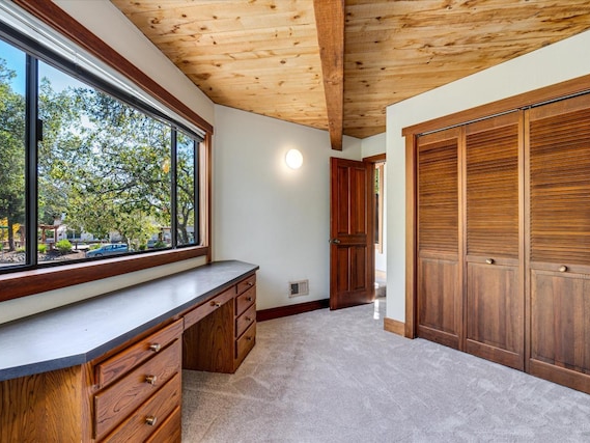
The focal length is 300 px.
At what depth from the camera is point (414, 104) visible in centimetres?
309

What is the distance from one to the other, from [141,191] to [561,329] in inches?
127

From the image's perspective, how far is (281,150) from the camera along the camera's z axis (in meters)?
3.77

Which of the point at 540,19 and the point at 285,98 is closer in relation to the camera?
the point at 540,19

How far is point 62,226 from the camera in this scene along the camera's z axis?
5.14 feet

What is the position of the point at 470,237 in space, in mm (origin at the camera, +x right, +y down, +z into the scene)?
(1547, 137, 2675)

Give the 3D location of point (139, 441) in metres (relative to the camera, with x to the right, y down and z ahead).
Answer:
(-0.65, 0.92, 1.22)

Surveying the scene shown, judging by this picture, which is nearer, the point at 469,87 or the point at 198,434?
the point at 198,434

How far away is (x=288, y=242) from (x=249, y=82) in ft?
6.33

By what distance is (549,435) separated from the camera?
1679mm

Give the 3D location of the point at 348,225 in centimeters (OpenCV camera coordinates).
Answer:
(74, 6, 412)

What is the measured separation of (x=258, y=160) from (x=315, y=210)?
3.43ft

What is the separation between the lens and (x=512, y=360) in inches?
94.9

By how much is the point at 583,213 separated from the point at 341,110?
201 cm

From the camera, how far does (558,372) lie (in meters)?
2.19

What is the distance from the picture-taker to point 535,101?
2276 millimetres

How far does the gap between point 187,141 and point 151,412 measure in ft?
7.45

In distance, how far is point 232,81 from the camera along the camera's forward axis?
2.73 metres

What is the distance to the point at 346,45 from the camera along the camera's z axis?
85.6 inches

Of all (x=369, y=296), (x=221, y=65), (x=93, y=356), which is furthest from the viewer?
(x=369, y=296)

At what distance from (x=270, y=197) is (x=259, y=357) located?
72.7 inches

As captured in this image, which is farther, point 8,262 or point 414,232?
point 414,232

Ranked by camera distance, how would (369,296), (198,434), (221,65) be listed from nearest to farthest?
1. (198,434)
2. (221,65)
3. (369,296)
